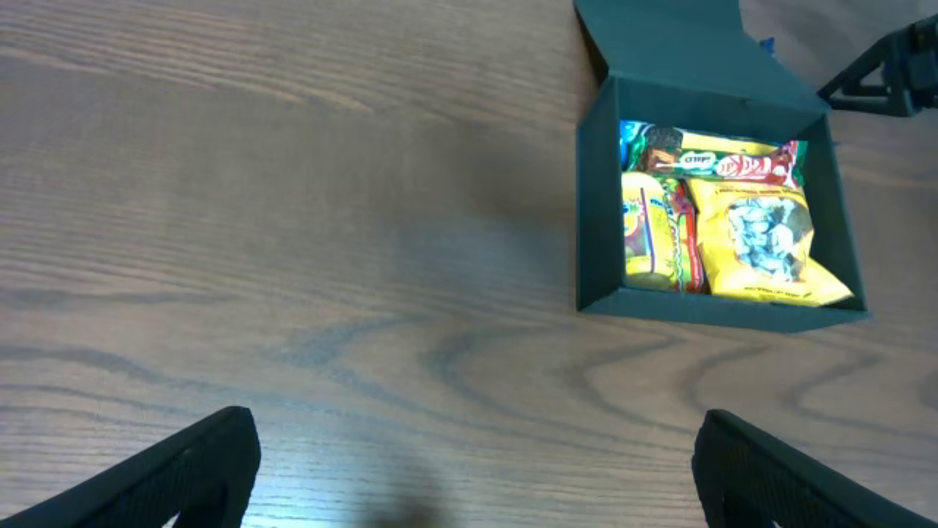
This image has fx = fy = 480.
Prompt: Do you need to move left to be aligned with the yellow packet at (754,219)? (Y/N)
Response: N.

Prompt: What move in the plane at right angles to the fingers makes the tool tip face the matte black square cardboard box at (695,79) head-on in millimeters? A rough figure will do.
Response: 192 mm right; 35 mm up.

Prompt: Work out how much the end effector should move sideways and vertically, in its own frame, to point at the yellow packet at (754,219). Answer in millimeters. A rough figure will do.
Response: 227 mm right; 63 mm down.

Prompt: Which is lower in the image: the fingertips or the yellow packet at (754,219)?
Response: The fingertips.

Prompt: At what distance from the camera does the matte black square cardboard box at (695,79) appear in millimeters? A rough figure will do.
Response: 407 mm.

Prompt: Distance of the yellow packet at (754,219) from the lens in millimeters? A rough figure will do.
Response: 381 mm.

